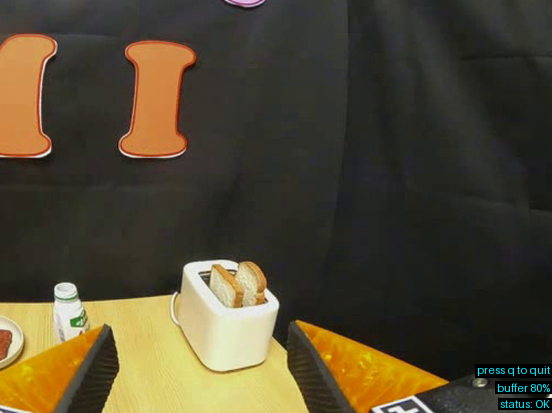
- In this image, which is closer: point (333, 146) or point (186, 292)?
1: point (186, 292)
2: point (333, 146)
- 1
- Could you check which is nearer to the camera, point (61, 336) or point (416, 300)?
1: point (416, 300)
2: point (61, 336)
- 2
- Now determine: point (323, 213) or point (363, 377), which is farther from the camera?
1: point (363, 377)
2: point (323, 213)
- 2
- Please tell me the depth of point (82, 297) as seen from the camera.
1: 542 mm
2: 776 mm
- 2
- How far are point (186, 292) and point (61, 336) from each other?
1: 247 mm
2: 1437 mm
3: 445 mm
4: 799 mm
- 1
